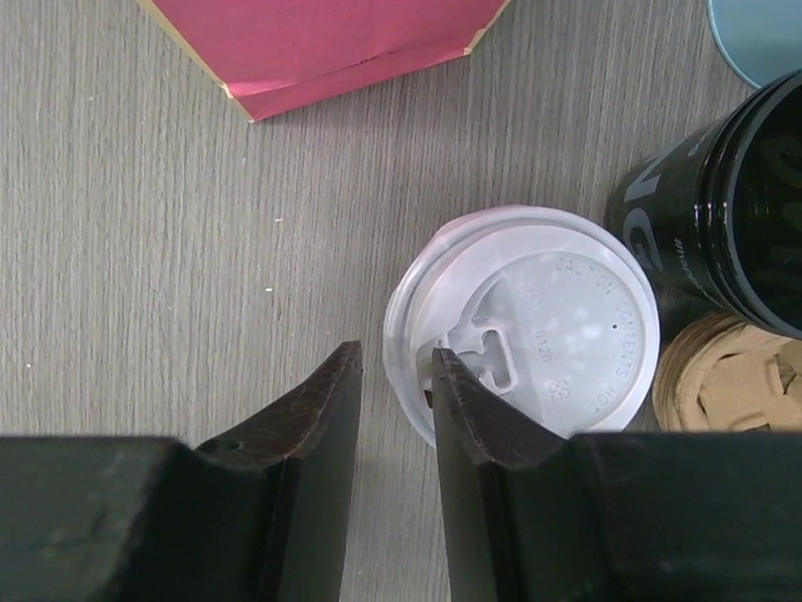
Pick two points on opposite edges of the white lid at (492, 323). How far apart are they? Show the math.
Actual span: about 8.6 cm
Edge pixels: (384, 331), (656, 313)
Span in the image = sqrt((656 - 384)^2 + (331 - 313)^2) = 273 px
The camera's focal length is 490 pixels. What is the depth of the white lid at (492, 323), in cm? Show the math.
Distance = focal length * actual span / span in the image = 490 * 8.6 / 273 = 15.4 cm
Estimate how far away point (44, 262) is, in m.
0.236
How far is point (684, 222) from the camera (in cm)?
16.8
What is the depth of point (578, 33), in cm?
23.8
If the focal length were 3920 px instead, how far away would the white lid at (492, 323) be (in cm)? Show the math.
Distance = focal length * actual span / span in the image = 3920 * 8.6 / 273 = 123.5 cm
